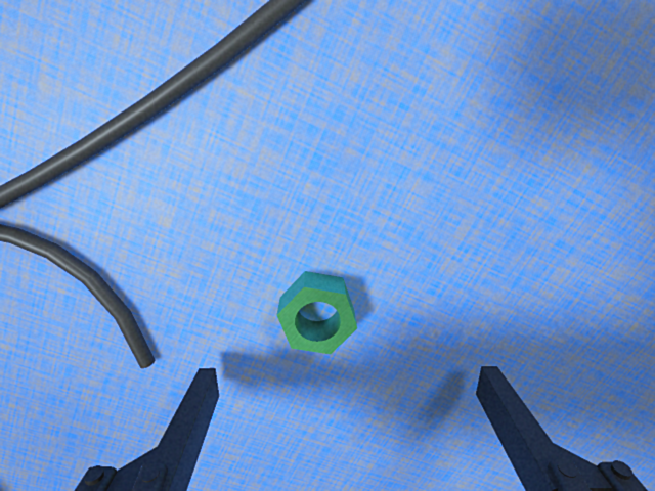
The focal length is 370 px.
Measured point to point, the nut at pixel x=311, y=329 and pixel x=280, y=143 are 0.07 m apart.
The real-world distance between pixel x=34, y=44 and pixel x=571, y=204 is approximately 0.18 m.
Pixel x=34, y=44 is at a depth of 0.11 m.
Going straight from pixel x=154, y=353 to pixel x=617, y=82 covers 0.19 m.
